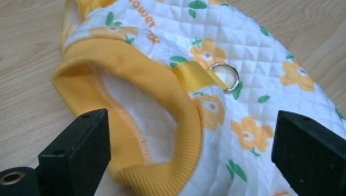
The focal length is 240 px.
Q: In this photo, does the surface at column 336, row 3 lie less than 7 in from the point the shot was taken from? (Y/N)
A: N
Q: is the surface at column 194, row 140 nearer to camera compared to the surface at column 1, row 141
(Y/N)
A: Y
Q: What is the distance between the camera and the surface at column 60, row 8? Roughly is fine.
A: ~9 in
